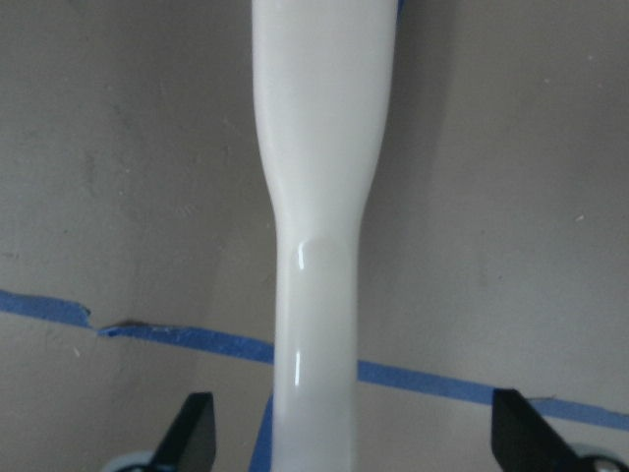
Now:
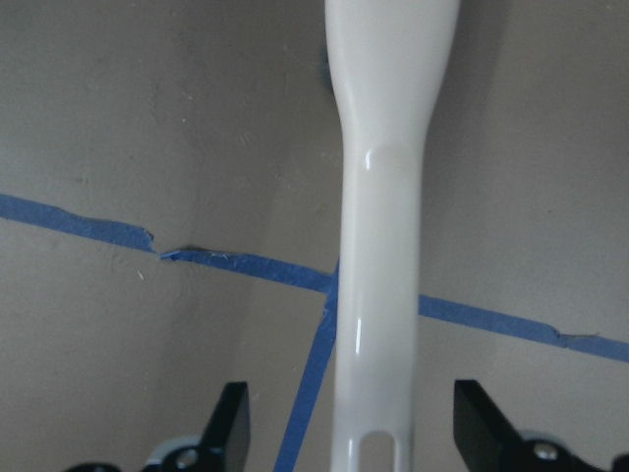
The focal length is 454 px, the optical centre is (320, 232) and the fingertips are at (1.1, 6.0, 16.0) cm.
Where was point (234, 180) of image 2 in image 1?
[175, 253]
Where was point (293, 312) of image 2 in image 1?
[241, 385]
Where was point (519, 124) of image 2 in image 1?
[465, 192]
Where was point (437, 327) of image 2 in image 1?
[392, 395]
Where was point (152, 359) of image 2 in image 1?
[91, 439]
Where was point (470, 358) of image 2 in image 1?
[426, 424]
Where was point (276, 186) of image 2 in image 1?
[220, 258]
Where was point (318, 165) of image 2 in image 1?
[264, 237]
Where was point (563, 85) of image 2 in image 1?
[507, 153]
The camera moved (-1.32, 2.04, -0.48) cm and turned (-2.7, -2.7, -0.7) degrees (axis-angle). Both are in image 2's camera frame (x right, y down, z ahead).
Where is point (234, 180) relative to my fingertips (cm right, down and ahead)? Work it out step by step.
Same point in image 1: (175, 253)
Lens distortion: small
Corrected for the turn = (175, 253) rotated by (2.7, 2.7, 0.7) degrees = (198, 230)
Disparity in y = 230 - 180 = 50 px
Pixels from centre = 230 - 232 = -2 px
Depth = (focal length * move down - pixels from centre * move ahead) / disparity = (454 * 2.04 - (-2) * (-0.48)) / 50 = (926.16 - 0.96) / 50 = 925.2 / 50 = 18.5 cm
Right of the camera = (x - centre x) * depth / focal length = (234 - 320) * 18.5 / 454 = -3.5 cm
Down from the camera = (y - centre y) * depth / focal length = (180 - 232) * 18.5 / 454 = -2.1 cm
Offset = (right, down, depth) - fingertips = (-3.5, -2.1, 18.5) - (1.1, 6.0, 16.0) = (-4.6, -8.1, 2.5) cm
Would closing now pinch that exact spot? no
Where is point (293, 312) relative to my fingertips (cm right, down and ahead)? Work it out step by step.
Same point in image 1: (241, 385)
Lens distortion: small
Corrected for the turn = (241, 385) rotated by (2.7, 2.7, 0.7) degrees = (262, 360)
Disparity in y = 360 - 312 = 48 px
Pixels from centre = 360 - 232 = 128 px
Depth = (focal length * move down - pixels from centre * move ahead) / disparity = (454 * 2.04 - 128 * (-0.48)) / 48 = (926.16 - (-61.44)) / 48 = 987.6 / 48 = 20.6 cm
Right of the camera = (x - centre x) * depth / focal length = (293 - 320) * 20.6 / 454 = -1.2 cm
Down from the camera = (y - centre y) * depth / focal length = (312 - 232) * 20.6 / 454 = 3.6 cm
Offset = (right, down, depth) - fingertips = (-1.2, 3.6, 20.6) - (1.1, 6.0, 16.0) = (-2.3, -2.4, 4.6) cm
Would closing now pinch that exact spot? no
